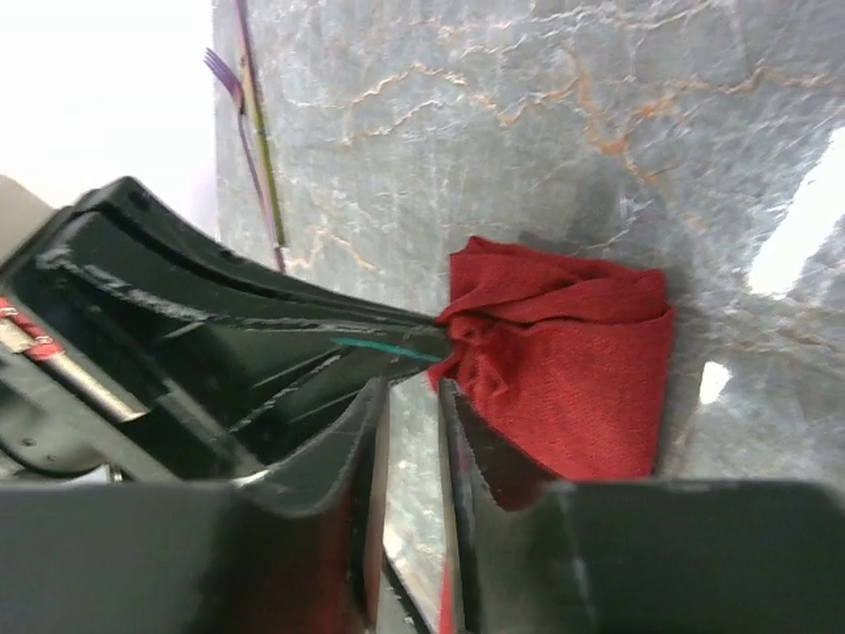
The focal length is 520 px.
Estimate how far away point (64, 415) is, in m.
0.143
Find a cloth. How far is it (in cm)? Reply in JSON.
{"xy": [561, 337], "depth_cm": 15.9}
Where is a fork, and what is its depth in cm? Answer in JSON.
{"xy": [218, 66], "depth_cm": 45.9}
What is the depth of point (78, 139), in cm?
55.1
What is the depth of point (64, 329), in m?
0.131
